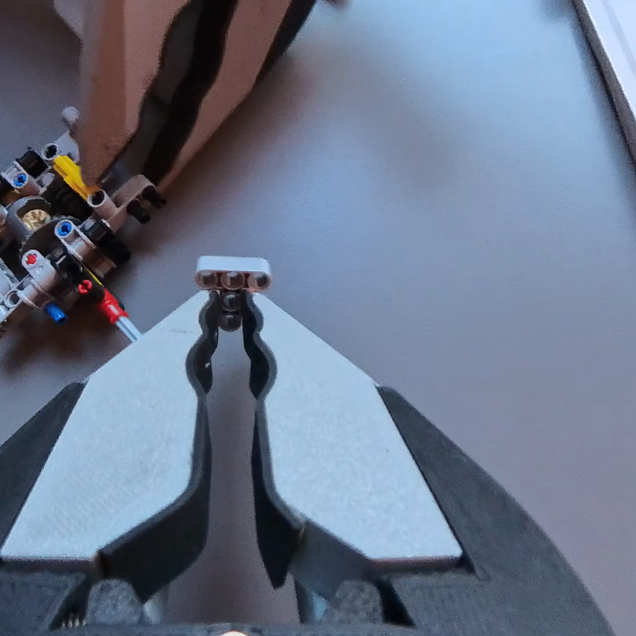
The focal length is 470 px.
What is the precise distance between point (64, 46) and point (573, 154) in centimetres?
22.3

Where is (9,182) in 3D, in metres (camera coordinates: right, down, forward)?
(-0.123, -0.054, 0.169)

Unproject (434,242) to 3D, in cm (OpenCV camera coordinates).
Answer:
(3.8, -2.6, 18.0)

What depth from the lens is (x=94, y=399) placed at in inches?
3.31

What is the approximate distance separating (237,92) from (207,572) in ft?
0.573

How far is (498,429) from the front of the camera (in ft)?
0.527

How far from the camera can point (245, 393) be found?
0.165 metres

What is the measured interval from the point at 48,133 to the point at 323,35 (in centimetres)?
12.9

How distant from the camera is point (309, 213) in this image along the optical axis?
185 millimetres

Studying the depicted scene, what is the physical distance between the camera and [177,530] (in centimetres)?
6.5

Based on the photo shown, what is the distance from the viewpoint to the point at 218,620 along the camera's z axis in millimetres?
143

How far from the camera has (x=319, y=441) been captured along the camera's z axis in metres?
0.083

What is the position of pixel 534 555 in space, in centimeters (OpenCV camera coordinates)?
(2.9, 3.3, 7.0)

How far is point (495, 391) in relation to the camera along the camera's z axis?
0.164m

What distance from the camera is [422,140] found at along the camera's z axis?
0.192 m
